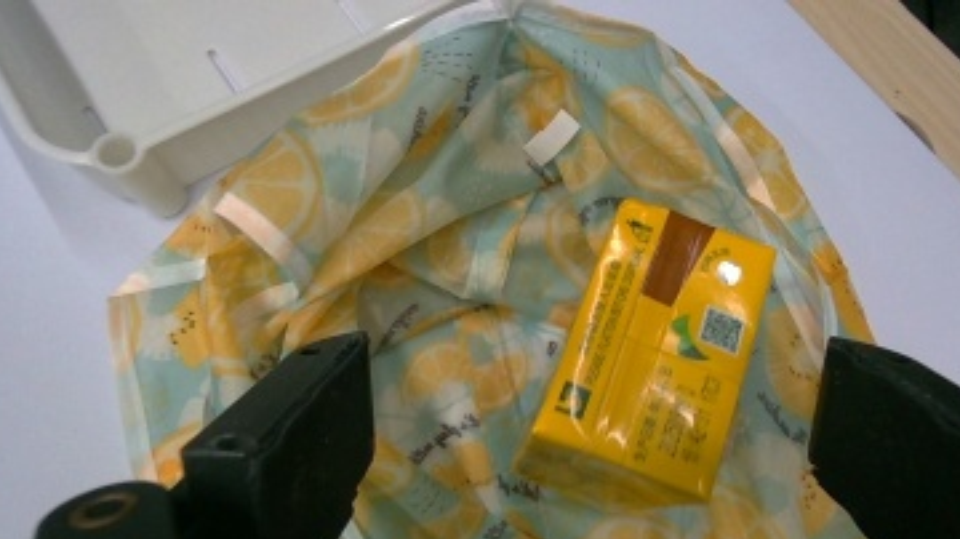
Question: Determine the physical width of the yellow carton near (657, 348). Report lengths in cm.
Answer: 3.9 cm wide.

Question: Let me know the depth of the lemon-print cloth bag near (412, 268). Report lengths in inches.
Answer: About 8.7 in.

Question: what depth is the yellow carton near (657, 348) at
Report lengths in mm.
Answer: It's roughly 129 mm from the lens.

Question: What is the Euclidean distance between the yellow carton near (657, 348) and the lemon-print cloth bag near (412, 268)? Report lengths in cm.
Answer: ~12.2 cm

